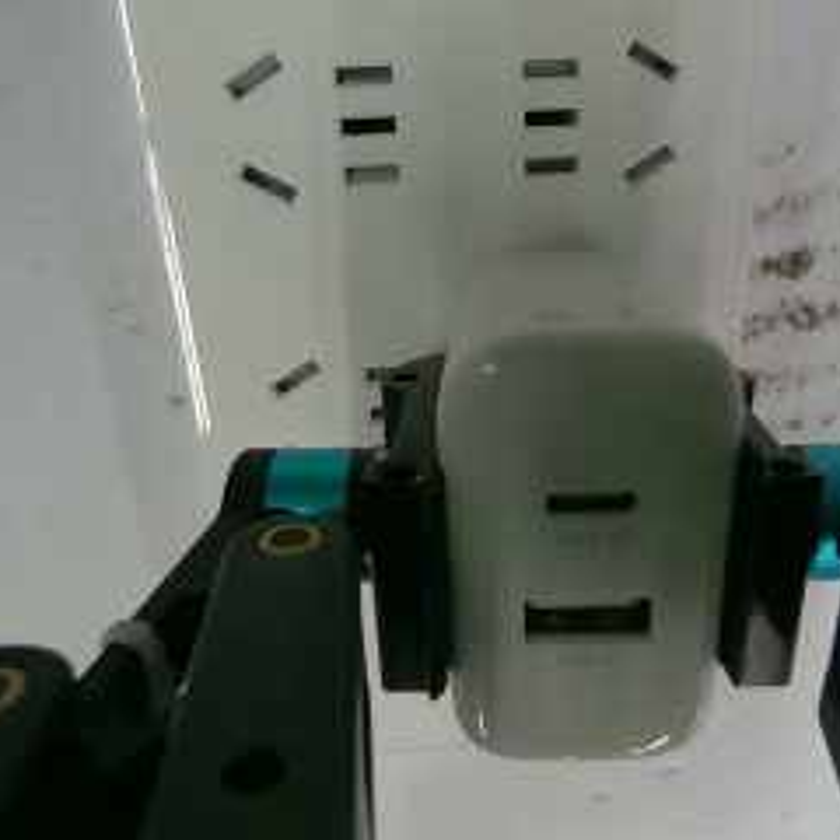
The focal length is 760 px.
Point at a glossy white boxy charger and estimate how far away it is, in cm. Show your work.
Pixel: (593, 407)
Edges: (449, 504), (729, 504)
Size in pixels = 729 - 449 = 280 px
Real size ≈ 2.9 cm
Depth = focal length · real size / size in pixels = 760 · 2.9 / 280 = 7.9 cm
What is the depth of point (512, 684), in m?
0.09
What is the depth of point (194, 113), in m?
0.10
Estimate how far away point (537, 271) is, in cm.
8.9
